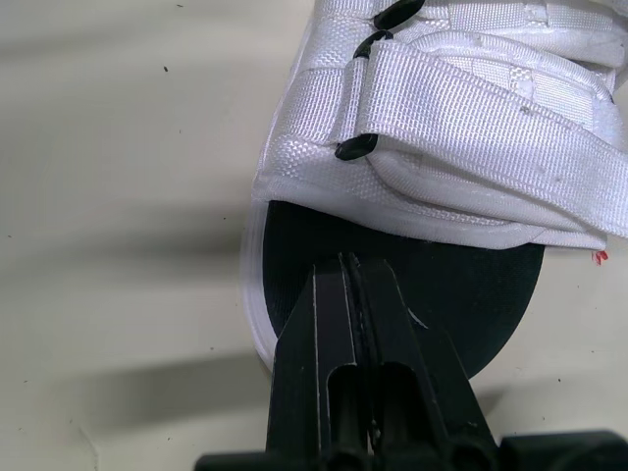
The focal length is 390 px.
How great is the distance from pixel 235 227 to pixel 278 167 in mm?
30

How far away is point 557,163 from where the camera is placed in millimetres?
94

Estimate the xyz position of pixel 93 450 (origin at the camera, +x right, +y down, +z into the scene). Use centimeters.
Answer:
(-5.8, 5.5, 9.8)

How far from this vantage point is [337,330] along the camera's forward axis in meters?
0.066

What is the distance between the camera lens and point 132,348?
10.4cm

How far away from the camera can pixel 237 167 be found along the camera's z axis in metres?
0.120

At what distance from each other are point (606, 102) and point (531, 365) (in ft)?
0.269

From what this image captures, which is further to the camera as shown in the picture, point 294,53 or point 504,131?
point 294,53

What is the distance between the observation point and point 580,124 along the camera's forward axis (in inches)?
3.95

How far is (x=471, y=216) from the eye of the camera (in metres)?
0.099

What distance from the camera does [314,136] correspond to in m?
0.092

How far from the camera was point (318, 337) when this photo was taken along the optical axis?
6.5cm

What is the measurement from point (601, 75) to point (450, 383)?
120mm

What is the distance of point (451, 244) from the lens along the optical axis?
10.5cm

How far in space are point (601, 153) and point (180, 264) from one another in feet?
0.379

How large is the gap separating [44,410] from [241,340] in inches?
2.09

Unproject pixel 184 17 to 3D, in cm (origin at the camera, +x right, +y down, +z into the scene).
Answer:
(-4.3, -7.3, 12.5)

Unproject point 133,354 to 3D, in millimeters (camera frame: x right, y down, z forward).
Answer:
(-50, 32, 104)

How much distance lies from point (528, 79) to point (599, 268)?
0.234 ft
